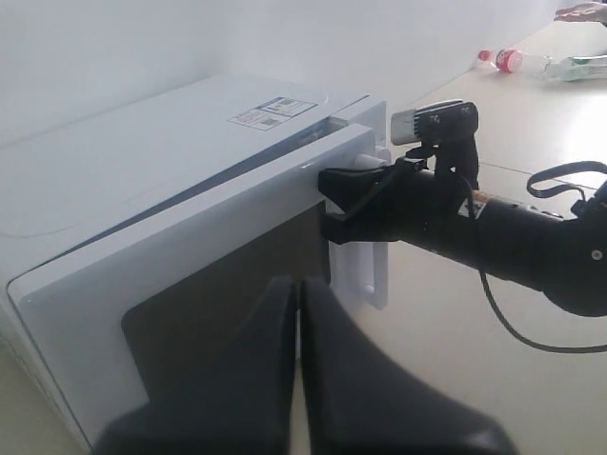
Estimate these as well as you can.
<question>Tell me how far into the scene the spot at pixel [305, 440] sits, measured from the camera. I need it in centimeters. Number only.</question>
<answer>47.5</answer>
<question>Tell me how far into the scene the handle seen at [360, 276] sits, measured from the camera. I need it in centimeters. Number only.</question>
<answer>58.3</answer>
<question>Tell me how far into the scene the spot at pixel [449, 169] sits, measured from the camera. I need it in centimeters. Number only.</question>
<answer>38.1</answer>
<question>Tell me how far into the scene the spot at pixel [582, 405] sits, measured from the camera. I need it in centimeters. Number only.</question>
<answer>47.7</answer>
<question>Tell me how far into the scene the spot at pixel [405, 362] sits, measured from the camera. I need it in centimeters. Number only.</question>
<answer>53.9</answer>
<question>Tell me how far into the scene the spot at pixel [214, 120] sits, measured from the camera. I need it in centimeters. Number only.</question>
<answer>55.2</answer>
